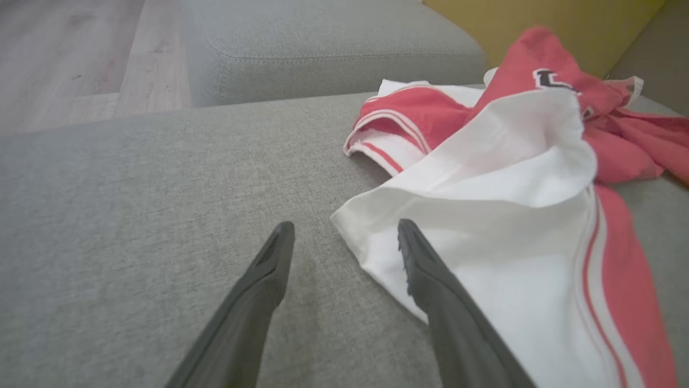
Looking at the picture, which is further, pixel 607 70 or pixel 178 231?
pixel 607 70

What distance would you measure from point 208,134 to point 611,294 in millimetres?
225

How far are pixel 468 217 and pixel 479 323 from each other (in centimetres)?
4.8

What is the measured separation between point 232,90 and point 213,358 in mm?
380

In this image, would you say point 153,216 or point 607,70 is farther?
point 607,70

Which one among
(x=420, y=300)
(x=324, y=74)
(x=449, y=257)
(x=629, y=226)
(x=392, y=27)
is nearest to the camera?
(x=420, y=300)

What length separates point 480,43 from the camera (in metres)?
0.582

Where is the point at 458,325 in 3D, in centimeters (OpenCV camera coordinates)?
(2.7, 2.9, 6.3)

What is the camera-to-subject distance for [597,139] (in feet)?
0.527

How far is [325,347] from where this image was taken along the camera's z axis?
0.091 meters

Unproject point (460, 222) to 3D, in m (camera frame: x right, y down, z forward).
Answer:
(0.045, 0.006, 0.102)

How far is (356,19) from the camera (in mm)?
431

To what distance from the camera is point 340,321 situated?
9.6cm

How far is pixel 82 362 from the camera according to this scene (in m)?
0.079

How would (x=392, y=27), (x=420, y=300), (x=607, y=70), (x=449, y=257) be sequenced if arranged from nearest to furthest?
(x=420, y=300) < (x=449, y=257) < (x=392, y=27) < (x=607, y=70)

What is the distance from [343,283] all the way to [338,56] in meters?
0.382

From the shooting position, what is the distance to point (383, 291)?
4.18 inches

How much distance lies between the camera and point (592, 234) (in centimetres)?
11.1

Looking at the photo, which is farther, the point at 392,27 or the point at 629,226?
the point at 392,27

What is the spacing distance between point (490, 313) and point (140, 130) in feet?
0.722

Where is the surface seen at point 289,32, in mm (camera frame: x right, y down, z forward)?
(-80, -251, 376)

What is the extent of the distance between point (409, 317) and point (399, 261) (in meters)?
0.022

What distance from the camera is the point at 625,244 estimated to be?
0.120m
